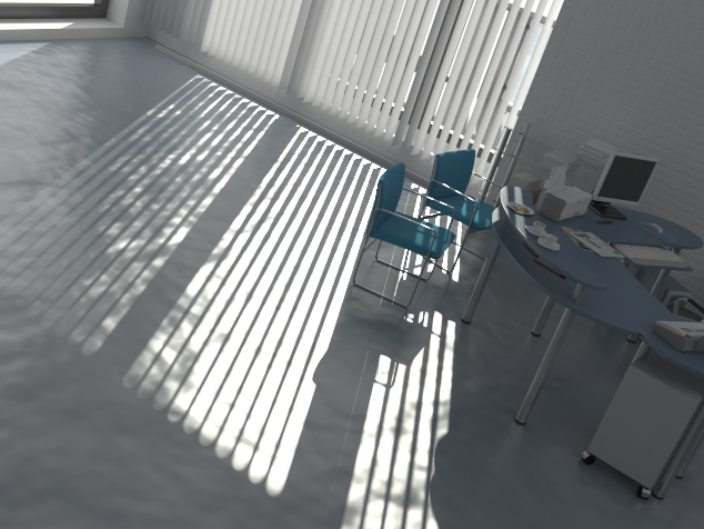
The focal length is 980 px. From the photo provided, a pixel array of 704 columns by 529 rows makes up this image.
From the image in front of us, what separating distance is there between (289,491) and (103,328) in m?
1.38

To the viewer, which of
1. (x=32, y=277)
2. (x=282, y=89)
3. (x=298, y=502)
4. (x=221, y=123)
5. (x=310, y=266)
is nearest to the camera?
(x=298, y=502)

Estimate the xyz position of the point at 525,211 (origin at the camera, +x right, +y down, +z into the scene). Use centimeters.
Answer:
(97, -29, 561)

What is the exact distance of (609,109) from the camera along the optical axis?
24.6ft

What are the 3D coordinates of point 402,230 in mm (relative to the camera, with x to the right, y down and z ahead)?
(313, -212, 6227)

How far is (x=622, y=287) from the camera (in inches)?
214

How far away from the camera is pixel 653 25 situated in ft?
23.7

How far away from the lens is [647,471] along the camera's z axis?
197 inches

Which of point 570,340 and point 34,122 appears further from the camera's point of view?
point 34,122

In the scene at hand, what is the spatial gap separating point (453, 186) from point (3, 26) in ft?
14.5

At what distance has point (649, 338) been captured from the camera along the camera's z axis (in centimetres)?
491

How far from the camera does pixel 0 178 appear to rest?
6.10 meters

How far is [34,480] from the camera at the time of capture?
12.4ft

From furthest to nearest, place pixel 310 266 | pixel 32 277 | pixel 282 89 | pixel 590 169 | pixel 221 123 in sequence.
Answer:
pixel 282 89, pixel 221 123, pixel 590 169, pixel 310 266, pixel 32 277

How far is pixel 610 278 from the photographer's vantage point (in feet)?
18.0

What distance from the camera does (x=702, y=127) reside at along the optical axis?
7172mm

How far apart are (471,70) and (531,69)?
1.78ft

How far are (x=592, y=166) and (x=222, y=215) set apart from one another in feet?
8.72

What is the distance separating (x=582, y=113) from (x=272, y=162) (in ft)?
7.85

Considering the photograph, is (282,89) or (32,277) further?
(282,89)

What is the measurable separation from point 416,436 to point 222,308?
133 cm

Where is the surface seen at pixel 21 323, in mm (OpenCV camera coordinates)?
(-1622, 292, 4725)

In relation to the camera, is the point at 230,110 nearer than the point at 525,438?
No
